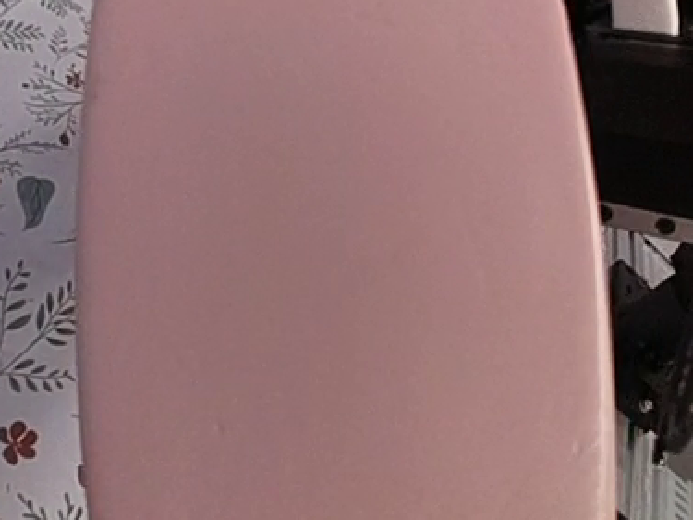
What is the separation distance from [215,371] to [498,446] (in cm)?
3.5

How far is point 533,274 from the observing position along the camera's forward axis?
0.074 m

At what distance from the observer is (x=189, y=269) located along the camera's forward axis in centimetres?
7.5

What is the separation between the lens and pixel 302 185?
0.249 ft

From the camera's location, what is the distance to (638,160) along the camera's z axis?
0.503 feet

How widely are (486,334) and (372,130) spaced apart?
2.8cm

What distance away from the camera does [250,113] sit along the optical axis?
77 mm

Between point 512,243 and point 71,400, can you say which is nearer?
point 512,243

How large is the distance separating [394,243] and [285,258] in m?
0.013

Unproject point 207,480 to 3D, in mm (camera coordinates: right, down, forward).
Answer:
(-17, 27, 72)

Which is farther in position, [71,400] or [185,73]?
[71,400]

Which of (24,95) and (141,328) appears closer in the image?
(141,328)

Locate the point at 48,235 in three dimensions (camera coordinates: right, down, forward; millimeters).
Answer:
(-139, -10, 272)

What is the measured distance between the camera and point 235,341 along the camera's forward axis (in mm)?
74

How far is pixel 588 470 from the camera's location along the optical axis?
72 mm

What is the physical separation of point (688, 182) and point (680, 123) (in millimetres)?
21

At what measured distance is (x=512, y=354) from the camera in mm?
74

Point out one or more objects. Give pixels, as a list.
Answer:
- pink glasses case (340, 272)
